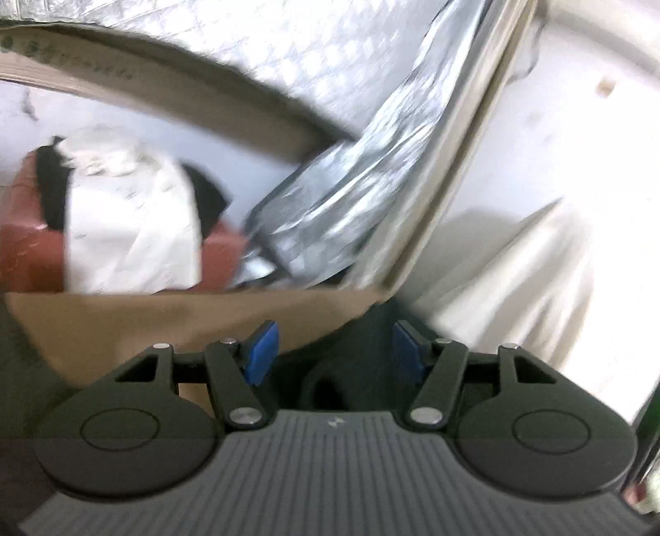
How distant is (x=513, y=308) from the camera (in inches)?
26.97

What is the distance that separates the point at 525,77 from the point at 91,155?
1.394 m

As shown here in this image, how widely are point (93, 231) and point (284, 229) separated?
530 millimetres

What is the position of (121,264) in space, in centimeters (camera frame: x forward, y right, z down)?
(35.2, -29.0, -0.3)

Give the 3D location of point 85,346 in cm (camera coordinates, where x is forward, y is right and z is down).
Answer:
(23.2, -25.3, 8.1)

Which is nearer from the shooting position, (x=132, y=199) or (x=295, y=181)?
(x=132, y=199)

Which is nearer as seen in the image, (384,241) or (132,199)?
(132,199)

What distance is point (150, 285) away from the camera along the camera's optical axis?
15.47 inches

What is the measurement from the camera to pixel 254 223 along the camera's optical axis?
79.0 cm

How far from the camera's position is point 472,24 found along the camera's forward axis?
0.652m

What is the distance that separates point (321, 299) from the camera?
1.954ft

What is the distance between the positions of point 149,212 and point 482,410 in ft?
1.394

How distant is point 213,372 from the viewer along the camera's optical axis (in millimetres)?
82

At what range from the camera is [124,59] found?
376mm

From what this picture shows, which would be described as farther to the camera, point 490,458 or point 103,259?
point 103,259

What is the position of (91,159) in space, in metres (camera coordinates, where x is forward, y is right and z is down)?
(0.310, -0.333, -0.148)

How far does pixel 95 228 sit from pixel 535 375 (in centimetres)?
44.1

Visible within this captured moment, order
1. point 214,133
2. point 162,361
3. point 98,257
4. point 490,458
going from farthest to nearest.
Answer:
1. point 214,133
2. point 98,257
3. point 162,361
4. point 490,458

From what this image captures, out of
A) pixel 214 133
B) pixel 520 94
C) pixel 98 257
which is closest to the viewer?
pixel 98 257

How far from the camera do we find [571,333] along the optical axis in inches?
22.71

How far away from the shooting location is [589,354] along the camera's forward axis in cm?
56.0

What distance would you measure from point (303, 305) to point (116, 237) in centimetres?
33.2

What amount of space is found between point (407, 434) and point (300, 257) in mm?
826
